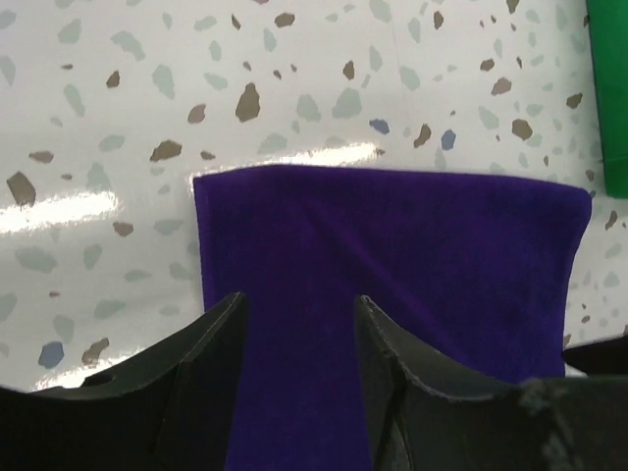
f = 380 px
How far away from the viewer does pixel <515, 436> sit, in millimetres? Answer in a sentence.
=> Measured from the camera, pixel <515, 436> is 36 mm away.
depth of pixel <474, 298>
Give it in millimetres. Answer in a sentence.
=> Along the camera's viewing axis, pixel <474, 298> is 298 mm out.
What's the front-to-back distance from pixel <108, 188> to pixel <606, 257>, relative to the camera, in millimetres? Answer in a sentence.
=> How much farther pixel <606, 257> is than pixel <108, 188> from the camera: 124 mm.
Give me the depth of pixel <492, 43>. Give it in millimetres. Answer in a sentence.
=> The distance between the camera and pixel <492, 43> comes out to 292 mm.
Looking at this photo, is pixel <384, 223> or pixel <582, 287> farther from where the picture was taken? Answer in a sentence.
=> Between pixel <384, 223> and pixel <582, 287>, the greater distance from the camera belongs to pixel <582, 287>.
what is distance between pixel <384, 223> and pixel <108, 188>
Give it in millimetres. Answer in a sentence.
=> The actual distance between pixel <384, 223> and pixel <108, 188> is close to 176 mm.
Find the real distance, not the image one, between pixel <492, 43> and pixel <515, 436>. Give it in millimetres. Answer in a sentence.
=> Pixel <492, 43> and pixel <515, 436> are 328 mm apart.
